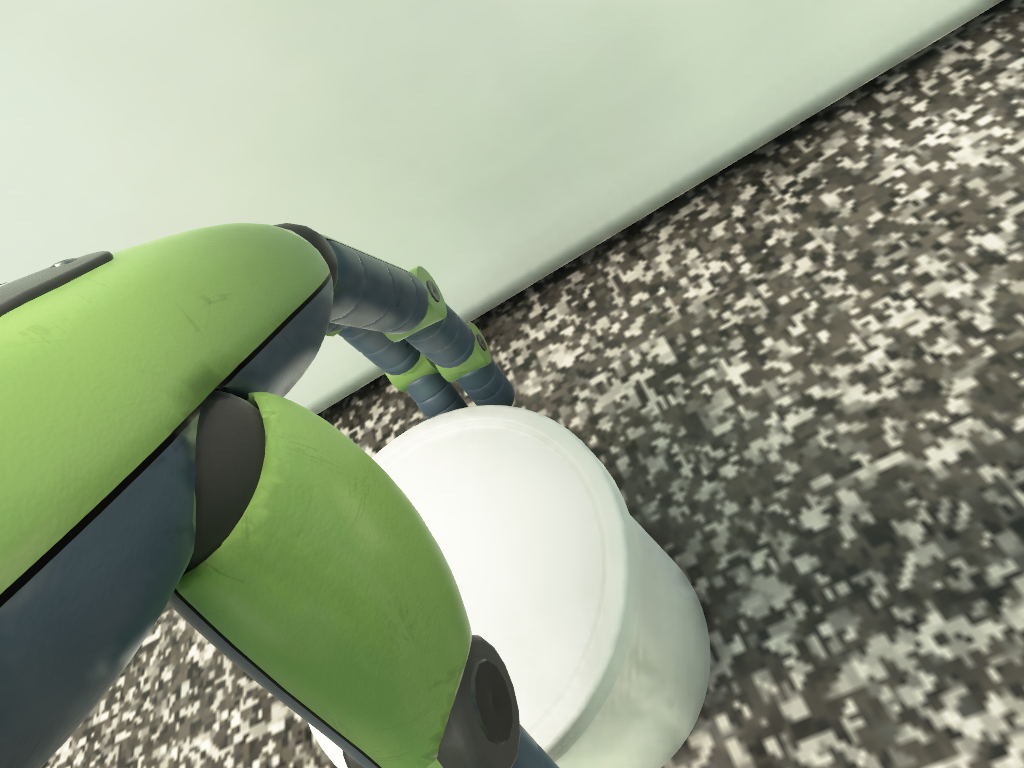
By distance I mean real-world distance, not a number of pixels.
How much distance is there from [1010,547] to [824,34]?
21.2 cm

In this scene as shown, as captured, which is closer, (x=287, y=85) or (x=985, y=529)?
(x=985, y=529)

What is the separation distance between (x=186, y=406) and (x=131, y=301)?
0.049 feet

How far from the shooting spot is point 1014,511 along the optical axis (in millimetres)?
212

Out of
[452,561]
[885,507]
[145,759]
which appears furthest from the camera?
[145,759]

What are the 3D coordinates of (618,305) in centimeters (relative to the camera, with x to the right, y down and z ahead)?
(5.2, -3.8, 33.0)

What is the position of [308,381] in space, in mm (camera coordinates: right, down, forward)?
(-107, -1, 355)

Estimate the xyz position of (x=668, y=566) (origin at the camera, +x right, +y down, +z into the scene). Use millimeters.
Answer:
(50, 58, 216)

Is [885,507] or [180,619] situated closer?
[885,507]

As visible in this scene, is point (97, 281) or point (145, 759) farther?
point (145, 759)

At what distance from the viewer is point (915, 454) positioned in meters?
0.233

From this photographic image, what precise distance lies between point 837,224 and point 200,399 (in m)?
0.290

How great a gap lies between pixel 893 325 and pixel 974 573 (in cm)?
9.6

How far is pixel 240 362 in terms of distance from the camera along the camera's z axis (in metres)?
0.085

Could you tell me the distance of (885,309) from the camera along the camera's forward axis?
264mm

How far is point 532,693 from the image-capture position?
6.10 inches

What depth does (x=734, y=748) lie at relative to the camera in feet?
0.708

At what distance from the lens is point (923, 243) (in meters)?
0.270

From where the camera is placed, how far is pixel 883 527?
22.7 cm

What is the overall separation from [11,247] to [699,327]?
11.11 inches

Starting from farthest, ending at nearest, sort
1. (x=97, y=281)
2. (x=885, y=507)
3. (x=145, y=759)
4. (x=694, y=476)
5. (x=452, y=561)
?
(x=145, y=759) → (x=694, y=476) → (x=885, y=507) → (x=452, y=561) → (x=97, y=281)

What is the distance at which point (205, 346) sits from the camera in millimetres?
80

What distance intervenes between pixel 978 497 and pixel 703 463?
0.090m
